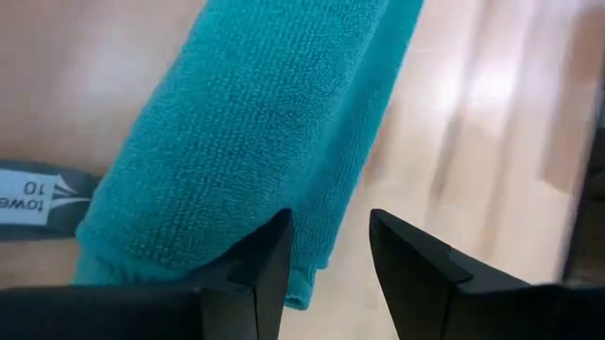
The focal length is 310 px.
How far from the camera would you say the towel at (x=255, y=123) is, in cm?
9.2 cm
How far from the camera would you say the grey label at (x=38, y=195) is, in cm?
8.9 cm
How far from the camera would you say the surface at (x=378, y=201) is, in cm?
15.1 cm
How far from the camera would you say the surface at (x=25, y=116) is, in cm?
8.8 cm
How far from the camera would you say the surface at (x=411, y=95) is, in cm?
15.6 cm
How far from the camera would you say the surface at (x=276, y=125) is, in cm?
9.6 cm
